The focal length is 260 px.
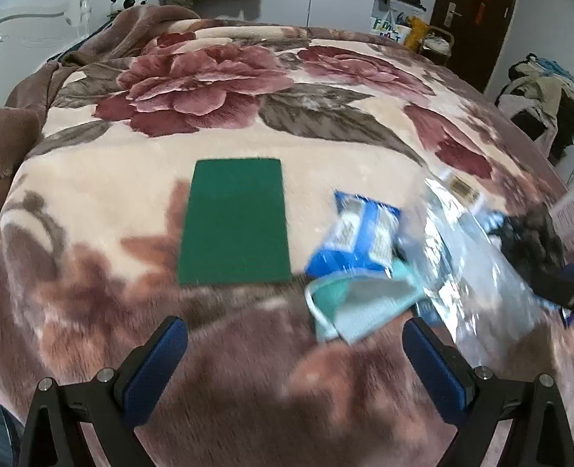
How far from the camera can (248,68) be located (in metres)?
0.594

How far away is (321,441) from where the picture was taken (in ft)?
0.435

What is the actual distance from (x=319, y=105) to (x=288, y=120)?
0.075 meters

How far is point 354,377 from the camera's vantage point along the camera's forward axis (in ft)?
0.537

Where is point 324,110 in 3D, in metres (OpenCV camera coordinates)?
(0.066, -0.222, 0.427)

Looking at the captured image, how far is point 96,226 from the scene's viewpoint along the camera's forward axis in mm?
217

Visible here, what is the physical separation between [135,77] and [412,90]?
0.737m

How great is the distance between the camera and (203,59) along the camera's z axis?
598 mm

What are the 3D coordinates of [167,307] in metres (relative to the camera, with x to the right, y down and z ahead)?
(-0.096, 0.058, 0.185)

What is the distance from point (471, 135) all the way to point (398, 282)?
1.547 ft

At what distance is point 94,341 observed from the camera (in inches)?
5.76

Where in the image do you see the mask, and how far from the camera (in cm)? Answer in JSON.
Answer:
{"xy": [352, 306], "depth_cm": 19.1}

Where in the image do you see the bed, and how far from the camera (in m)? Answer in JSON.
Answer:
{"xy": [340, 142], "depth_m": 0.360}

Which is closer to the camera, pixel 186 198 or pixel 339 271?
pixel 339 271

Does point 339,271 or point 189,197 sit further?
point 189,197

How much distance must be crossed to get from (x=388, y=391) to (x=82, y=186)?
40.0 cm

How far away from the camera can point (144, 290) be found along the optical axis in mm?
188

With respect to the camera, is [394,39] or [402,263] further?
[394,39]

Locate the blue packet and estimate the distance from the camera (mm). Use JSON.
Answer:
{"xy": [357, 234], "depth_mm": 210}

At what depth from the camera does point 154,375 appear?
0.072 metres

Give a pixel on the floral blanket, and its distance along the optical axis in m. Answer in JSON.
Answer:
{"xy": [223, 75], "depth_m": 0.561}
